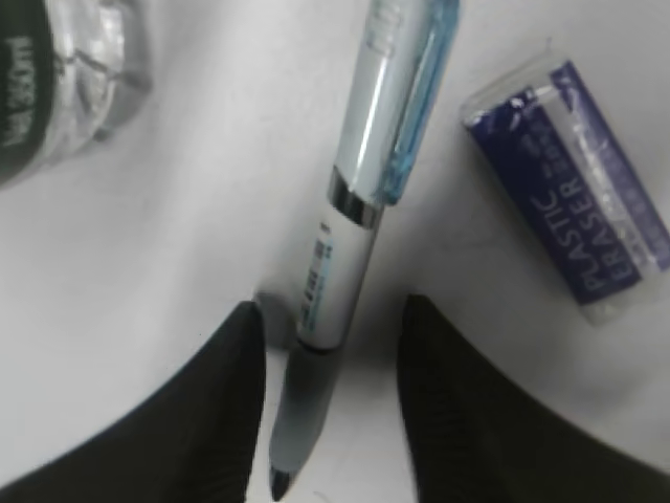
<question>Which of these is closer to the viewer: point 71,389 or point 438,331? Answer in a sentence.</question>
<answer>Point 438,331 sits closer.</answer>
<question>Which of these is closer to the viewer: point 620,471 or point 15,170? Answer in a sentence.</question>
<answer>Point 620,471 sits closer.</answer>
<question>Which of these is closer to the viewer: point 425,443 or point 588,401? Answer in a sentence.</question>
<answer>Point 425,443 sits closer.</answer>
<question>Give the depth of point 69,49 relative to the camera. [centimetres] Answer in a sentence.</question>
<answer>Its depth is about 8.2 cm.</answer>
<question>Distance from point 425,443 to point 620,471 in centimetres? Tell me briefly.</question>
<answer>~3.9 cm</answer>
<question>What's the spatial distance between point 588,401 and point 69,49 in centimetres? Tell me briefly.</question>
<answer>~12.5 cm</answer>
